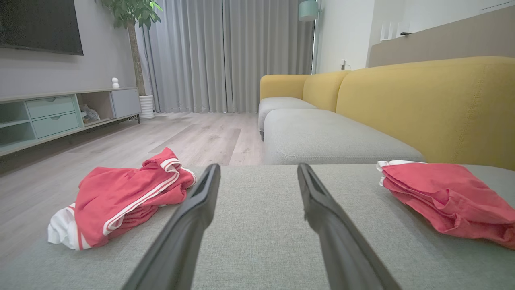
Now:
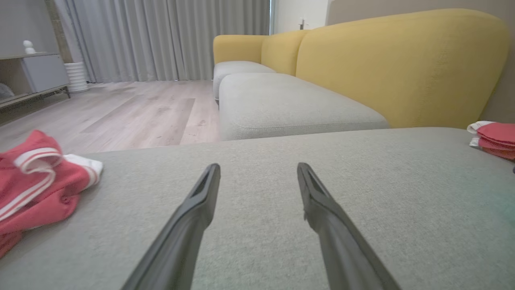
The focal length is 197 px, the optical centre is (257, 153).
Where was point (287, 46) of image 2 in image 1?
[328, 85]
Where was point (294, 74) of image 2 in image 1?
[334, 110]
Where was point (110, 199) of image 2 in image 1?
hidden
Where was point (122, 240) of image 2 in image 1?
[219, 216]
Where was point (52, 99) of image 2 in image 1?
[125, 124]
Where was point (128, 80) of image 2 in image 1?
[185, 111]
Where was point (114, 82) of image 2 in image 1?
[174, 112]
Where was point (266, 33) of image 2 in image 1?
[308, 72]
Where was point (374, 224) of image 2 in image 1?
[388, 226]
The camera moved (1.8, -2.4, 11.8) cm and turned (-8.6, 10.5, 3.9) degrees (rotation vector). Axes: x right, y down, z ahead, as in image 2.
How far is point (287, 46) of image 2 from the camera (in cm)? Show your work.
Same point in image 1: (328, 85)
Lens distortion: small
With the camera's turn undone = (328, 85) rotated by (8.6, -10.5, -3.9) degrees = (287, 50)
Parallax in y = 50 - 46 = 4 px, too small to triangulate
Depth by eye ≈ 166.6 cm
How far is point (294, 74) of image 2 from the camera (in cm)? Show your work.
Same point in image 1: (334, 110)
Lens distortion: small
With the camera's turn undone = (334, 110) rotated by (8.6, -10.5, -3.9) degrees = (293, 77)
Parallax in y = 77 - 74 = 3 px, too small to triangulate
Depth by eye ≈ 161.6 cm
